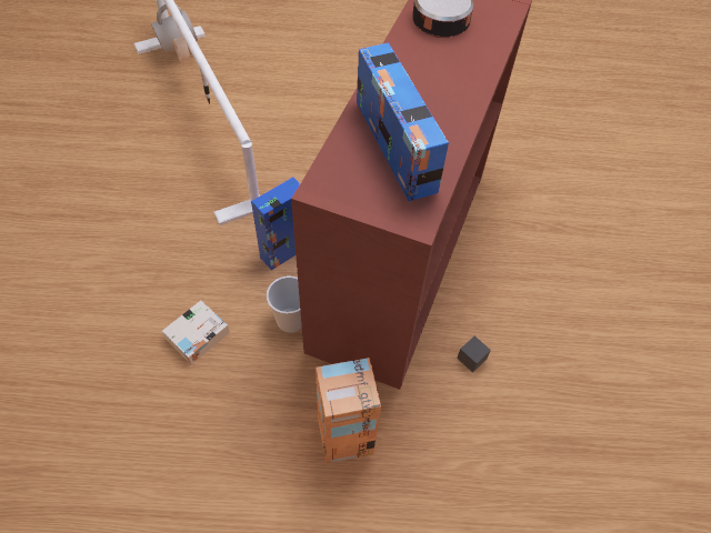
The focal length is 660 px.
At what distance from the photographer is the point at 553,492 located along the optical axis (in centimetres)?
101.2

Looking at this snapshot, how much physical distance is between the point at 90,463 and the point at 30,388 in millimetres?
172

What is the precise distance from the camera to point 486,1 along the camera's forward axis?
100.3cm

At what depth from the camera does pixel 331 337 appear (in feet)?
3.402

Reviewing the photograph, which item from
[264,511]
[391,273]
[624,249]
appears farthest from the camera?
[624,249]

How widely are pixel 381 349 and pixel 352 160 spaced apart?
1.051 feet

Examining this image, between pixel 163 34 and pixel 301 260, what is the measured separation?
0.804 metres

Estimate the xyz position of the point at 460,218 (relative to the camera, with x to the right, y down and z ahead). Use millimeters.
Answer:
(203, -93, 1277)

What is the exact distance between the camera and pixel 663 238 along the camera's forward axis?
128.7cm

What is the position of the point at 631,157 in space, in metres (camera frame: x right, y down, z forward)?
(0.589, -0.233, 1.403)

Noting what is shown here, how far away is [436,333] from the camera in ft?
3.796

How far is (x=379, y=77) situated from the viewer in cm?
77.4

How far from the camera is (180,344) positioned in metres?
1.100

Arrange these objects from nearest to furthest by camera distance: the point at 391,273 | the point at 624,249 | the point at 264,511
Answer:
1. the point at 391,273
2. the point at 264,511
3. the point at 624,249

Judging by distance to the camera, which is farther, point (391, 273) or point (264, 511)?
point (264, 511)

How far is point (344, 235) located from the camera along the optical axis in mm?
801

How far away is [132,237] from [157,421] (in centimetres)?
37.2

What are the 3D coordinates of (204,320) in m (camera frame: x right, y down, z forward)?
(-0.254, 0.091, 1.126)

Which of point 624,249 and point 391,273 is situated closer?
point 391,273

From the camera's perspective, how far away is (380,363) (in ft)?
3.434

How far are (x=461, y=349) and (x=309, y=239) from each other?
39.3 centimetres

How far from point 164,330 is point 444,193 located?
0.567 metres

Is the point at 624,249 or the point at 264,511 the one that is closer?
the point at 264,511
